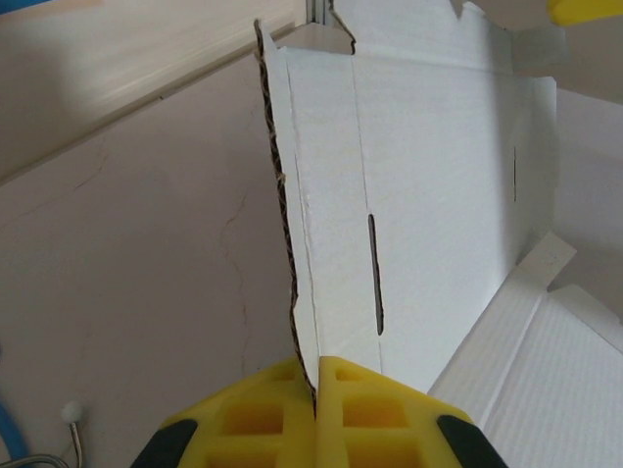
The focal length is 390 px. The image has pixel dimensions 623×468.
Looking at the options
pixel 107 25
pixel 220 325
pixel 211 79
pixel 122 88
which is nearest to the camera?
pixel 220 325

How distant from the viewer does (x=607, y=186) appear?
38.4 cm

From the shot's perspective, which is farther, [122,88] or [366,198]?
[122,88]

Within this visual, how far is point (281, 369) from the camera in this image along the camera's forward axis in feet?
0.272

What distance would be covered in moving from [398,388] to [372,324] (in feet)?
0.155

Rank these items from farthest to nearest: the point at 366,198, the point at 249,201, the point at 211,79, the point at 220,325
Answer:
1. the point at 211,79
2. the point at 249,201
3. the point at 220,325
4. the point at 366,198

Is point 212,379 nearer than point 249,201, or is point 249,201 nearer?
point 212,379

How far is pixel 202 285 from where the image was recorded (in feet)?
1.018

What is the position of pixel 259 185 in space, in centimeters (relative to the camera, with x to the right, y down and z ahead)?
(-5.3, -4.9, 39.1)

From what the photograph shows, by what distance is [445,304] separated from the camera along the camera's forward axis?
0.170 meters

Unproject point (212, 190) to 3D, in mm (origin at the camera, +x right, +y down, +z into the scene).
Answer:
(-100, -43, 388)

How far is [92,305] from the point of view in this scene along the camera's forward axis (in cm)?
29.8

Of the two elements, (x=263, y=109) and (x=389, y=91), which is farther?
(x=263, y=109)

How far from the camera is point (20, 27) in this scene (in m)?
0.388

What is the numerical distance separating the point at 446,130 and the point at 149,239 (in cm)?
27.9

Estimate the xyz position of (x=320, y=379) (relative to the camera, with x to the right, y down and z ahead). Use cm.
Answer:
(0.2, 3.0, 7.8)

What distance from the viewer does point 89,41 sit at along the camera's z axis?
0.446m

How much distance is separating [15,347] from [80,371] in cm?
5.8

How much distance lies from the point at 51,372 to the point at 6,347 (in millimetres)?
45

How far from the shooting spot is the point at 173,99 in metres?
0.512

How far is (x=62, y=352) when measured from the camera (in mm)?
272

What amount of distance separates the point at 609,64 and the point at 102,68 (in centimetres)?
66.7

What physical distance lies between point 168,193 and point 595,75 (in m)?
0.592
